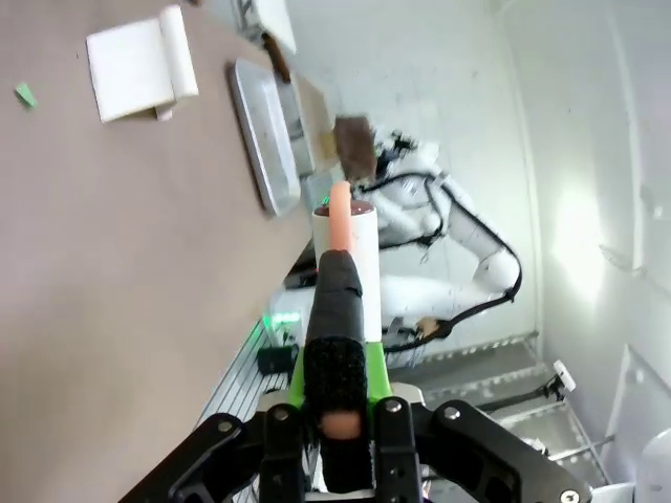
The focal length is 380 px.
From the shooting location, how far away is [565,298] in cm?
328.9

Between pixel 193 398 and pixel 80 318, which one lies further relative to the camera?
pixel 193 398

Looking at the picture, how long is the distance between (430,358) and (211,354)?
14.502 ft

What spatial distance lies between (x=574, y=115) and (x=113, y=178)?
119.99 inches

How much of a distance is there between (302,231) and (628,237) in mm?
2233

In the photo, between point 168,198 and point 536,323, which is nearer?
point 168,198

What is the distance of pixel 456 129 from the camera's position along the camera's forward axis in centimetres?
369.5

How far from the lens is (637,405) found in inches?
81.09

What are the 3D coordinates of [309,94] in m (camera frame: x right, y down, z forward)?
(-0.228, -1.209, 2.401)

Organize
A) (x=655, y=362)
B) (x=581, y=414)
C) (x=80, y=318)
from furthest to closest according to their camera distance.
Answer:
(x=581, y=414)
(x=655, y=362)
(x=80, y=318)

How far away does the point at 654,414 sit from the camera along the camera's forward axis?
183.7 centimetres

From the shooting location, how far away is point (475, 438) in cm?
8.8

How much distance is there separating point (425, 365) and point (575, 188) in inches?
108.96

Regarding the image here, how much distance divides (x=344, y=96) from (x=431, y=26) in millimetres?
1233

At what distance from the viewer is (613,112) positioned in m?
1.834

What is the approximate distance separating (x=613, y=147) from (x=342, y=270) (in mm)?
2663

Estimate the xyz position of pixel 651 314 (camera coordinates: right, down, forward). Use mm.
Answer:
(1989, 282, 1859)

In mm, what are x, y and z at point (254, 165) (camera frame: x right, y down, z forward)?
(-188, -225, 767)

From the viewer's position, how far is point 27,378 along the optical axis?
19.8cm

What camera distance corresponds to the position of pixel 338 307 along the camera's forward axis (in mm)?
129

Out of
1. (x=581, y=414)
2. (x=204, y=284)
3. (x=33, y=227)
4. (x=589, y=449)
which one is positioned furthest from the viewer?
(x=581, y=414)

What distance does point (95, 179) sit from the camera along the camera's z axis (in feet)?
1.019
